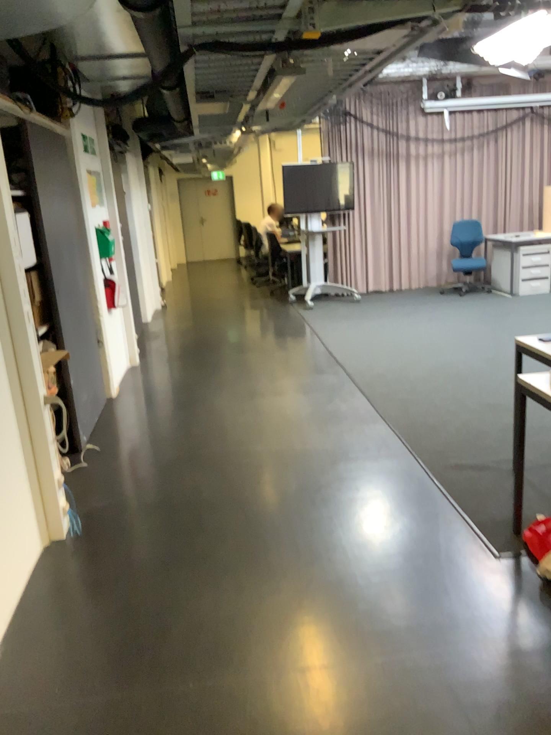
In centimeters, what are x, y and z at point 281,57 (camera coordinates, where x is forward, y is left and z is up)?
(240, -3, 118)

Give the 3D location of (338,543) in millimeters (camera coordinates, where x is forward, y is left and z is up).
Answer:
(2818, -295, -839)

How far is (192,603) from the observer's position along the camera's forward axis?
8.09 feet

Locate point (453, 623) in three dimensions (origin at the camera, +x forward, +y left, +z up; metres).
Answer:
(2.26, -0.66, -0.97)

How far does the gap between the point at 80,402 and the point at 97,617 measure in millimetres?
1833

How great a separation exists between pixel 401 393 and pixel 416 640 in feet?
8.97

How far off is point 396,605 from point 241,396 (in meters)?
2.79

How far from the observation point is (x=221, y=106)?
384cm

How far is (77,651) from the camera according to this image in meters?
2.24

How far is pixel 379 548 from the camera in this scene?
9.04ft

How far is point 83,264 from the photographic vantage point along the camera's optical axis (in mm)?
4355

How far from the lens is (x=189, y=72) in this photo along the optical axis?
110 inches

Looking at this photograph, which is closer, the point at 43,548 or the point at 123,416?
the point at 43,548

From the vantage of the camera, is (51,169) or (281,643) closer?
(281,643)

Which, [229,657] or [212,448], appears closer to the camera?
[229,657]

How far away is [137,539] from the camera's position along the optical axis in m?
2.96

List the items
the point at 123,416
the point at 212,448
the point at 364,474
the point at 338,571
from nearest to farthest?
the point at 338,571 < the point at 364,474 < the point at 212,448 < the point at 123,416

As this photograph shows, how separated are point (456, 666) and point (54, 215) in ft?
11.3

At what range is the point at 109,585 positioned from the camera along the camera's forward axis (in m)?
2.62

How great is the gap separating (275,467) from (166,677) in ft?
5.44

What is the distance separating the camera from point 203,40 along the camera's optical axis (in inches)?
90.0

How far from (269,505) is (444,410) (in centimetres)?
171

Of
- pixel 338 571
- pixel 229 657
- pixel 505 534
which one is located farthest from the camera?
pixel 505 534
